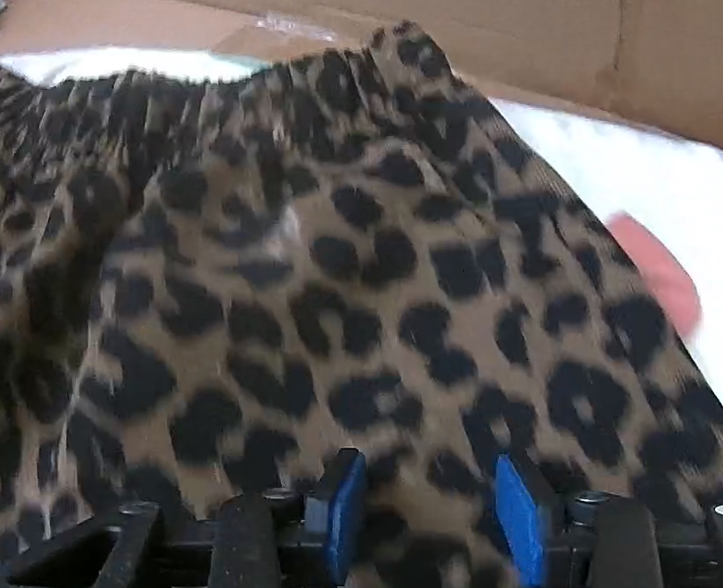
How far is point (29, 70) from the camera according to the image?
324mm

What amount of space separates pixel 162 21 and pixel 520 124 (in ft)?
0.883

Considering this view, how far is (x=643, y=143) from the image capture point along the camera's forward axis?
238mm

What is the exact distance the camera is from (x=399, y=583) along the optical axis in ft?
0.469

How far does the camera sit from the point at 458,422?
0.171 meters

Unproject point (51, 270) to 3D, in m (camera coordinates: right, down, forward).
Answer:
(-0.103, -0.008, 0.199)

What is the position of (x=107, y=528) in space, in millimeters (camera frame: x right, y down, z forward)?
(-37, 32, 83)

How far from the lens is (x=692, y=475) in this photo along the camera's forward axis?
0.144 meters

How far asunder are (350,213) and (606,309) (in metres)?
0.084

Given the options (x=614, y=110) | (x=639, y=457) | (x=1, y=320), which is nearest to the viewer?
(x=639, y=457)

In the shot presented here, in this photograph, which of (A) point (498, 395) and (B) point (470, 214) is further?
(B) point (470, 214)

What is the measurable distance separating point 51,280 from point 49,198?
3.8 centimetres

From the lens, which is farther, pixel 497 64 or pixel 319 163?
pixel 497 64

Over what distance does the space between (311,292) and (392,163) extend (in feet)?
0.181

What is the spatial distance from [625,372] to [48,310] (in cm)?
17.5

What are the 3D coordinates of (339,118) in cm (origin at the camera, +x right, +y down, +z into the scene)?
(-0.9, -6.4, 23.2)

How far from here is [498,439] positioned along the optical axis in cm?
16.4

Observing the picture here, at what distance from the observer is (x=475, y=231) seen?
0.200 metres

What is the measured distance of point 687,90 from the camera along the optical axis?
0.234m

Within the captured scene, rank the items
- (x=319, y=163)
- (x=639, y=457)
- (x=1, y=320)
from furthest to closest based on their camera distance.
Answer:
(x=319, y=163) > (x=1, y=320) > (x=639, y=457)

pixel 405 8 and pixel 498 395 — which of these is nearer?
pixel 498 395

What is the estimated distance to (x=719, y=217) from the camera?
20.7 cm

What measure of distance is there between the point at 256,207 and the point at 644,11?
166 millimetres
